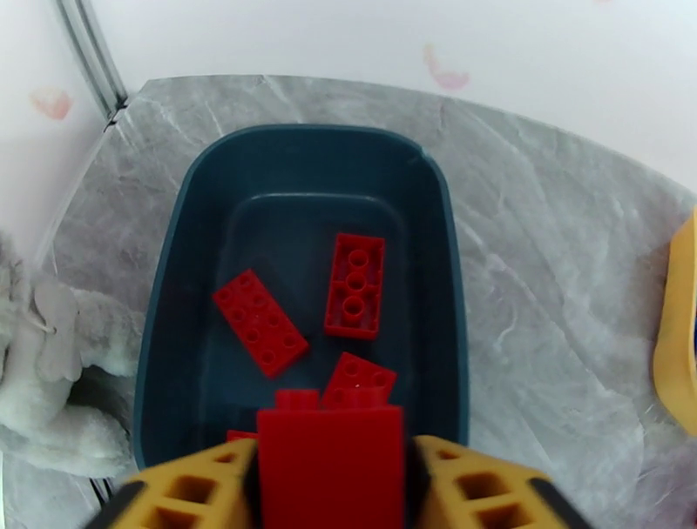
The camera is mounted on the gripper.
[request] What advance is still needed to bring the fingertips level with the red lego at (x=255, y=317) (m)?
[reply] 0.125 meters along the approach axis.
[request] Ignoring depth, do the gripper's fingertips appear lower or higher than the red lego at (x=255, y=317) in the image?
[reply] In the image, the gripper's fingertips appear lower than the red lego at (x=255, y=317).
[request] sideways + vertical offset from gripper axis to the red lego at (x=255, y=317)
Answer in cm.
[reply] The gripper should go 5.2 centimeters to the left and 4.1 centimeters down.
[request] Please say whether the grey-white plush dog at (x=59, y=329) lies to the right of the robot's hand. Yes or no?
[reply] No
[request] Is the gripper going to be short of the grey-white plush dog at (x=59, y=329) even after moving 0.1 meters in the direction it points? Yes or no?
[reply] No
